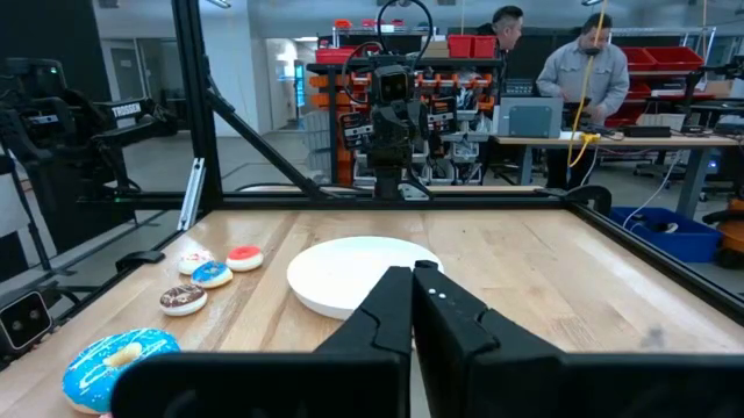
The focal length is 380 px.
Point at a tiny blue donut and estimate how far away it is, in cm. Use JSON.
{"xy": [213, 274], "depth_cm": 45.6}
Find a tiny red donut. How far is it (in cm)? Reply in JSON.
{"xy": [247, 251], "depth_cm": 52.1}
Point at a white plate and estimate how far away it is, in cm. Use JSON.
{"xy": [337, 271], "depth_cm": 48.7}
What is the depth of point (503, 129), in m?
2.134
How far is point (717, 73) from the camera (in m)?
2.817
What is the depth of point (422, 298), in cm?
8.1
